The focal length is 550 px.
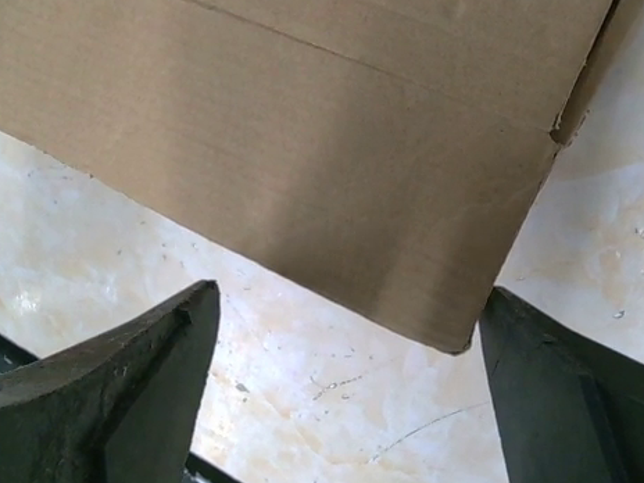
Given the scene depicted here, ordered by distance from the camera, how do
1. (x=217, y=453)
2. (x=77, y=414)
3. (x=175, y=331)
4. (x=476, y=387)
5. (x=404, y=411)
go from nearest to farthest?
(x=77, y=414) → (x=175, y=331) → (x=476, y=387) → (x=404, y=411) → (x=217, y=453)

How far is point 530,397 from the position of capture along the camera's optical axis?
4.13 inches

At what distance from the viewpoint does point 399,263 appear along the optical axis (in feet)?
0.447

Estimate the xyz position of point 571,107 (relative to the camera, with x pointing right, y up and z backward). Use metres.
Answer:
(0.053, 0.028, -0.111)

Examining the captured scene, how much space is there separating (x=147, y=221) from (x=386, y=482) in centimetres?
17.5

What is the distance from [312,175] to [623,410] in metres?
0.090

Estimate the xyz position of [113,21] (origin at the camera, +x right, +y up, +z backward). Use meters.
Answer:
(-0.057, 0.061, -0.150)

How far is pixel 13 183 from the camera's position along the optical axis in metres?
0.316

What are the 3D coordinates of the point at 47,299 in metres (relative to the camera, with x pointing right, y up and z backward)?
(-0.165, -0.034, -0.338)

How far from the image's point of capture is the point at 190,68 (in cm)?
14.5

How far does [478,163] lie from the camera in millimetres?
122

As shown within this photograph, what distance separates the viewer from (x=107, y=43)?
15.3 cm

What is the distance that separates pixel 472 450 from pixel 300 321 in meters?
0.096

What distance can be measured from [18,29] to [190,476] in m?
0.263

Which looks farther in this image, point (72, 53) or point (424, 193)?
point (72, 53)

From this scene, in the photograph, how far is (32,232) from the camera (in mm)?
322

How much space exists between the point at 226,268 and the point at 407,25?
0.170 m

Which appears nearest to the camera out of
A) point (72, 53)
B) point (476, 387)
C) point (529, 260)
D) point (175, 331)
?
point (175, 331)

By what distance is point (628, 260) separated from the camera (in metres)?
0.182

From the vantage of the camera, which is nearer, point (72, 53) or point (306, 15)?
point (306, 15)

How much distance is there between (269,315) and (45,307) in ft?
0.536

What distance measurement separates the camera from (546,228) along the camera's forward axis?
0.627 ft
